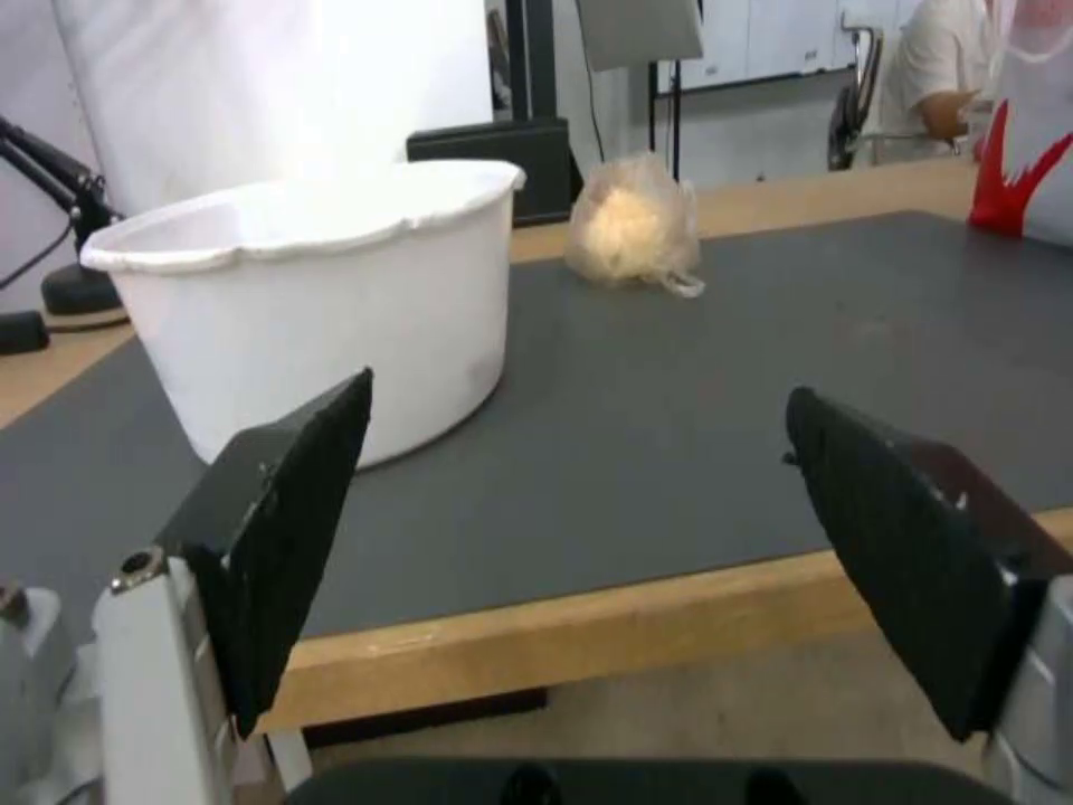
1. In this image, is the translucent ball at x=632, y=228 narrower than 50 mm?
No.
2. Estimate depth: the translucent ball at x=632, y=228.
About 0.449 m.
